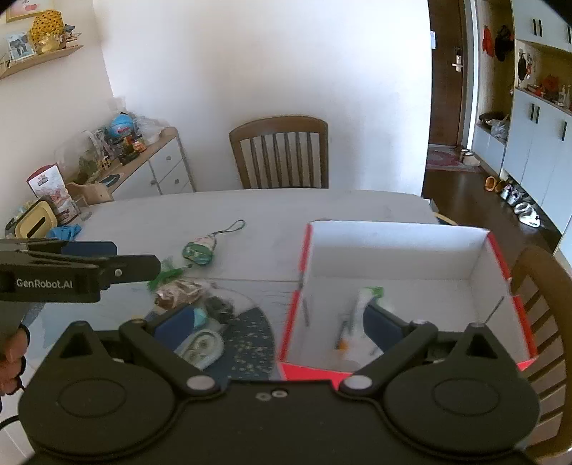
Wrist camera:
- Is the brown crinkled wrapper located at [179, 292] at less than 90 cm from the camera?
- Yes
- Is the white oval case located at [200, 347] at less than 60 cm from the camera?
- Yes
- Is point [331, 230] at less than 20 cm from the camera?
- No
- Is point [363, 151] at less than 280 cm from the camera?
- Yes
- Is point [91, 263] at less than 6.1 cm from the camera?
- No
